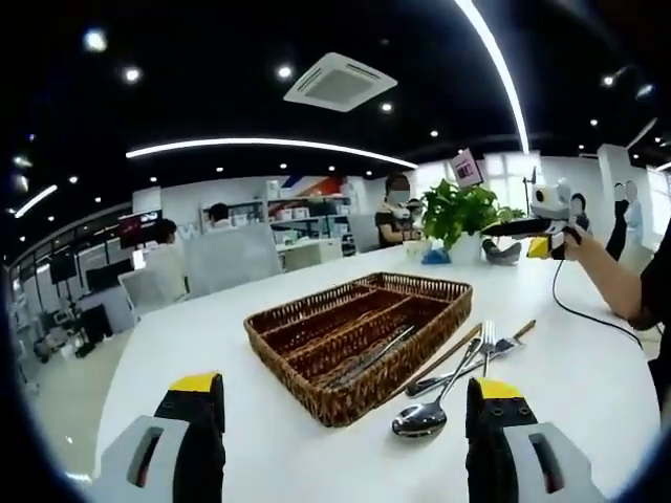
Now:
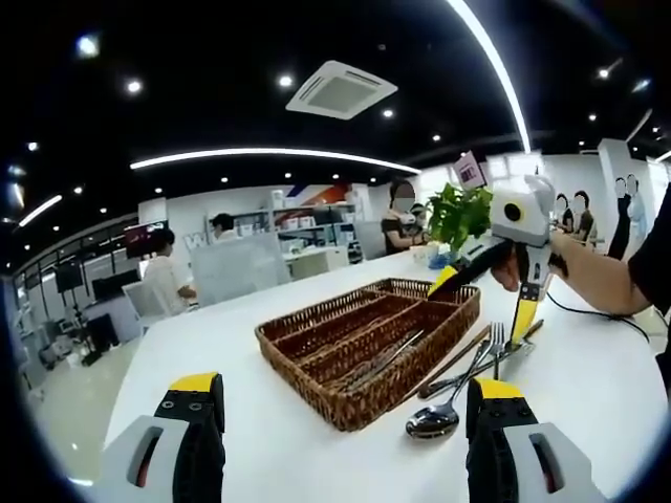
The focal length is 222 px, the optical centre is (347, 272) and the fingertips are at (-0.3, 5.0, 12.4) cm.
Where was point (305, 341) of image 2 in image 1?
[294, 334]
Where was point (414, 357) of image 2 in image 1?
[403, 354]
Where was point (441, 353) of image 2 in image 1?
[431, 350]
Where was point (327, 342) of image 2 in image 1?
[316, 335]
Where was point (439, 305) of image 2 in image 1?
[430, 301]
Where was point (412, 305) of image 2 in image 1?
[403, 300]
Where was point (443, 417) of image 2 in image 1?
[430, 416]
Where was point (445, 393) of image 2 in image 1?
[433, 391]
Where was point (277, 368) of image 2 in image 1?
[265, 361]
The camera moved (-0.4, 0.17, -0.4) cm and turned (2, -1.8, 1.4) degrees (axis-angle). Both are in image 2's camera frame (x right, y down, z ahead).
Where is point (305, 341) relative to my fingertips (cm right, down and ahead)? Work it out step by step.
Same point in image 1: (294, 334)
Lens distortion: small
With the camera's turn undone = (294, 334) rotated by (-2, 1.8, -1.4) degrees = (302, 343)
Parallax in x = 302 - 305 = -3 px, too small to triangulate
Depth by eye ≈ 32.8 cm
Right of the camera ≈ -6.5 cm
Down from the camera ≈ 10.6 cm
From the fingertips = (right, down, depth) - fingertips = (-6.5, 10.6, 32.8) - (-0.3, 5.0, 12.4) = (-6.2, 5.6, 20.4) cm
Is that point where the fingertips would close? no
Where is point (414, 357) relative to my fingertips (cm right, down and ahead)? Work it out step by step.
Same point in image 1: (403, 354)
Lens distortion: small
With the camera's turn undone = (403, 354) rotated by (-2, 1.8, -1.4) degrees = (413, 362)
Parallax in y = 362 - 357 = 5 px, too small to triangulate
Depth by eye ≈ 22.1 cm
Right of the camera ≈ 7.3 cm
Down from the camera ≈ 9.3 cm
From the fingertips = (right, down, depth) - fingertips = (7.3, 9.3, 22.1) - (-0.3, 5.0, 12.4) = (7.6, 4.3, 9.7) cm
Is that point where the fingertips would close? no
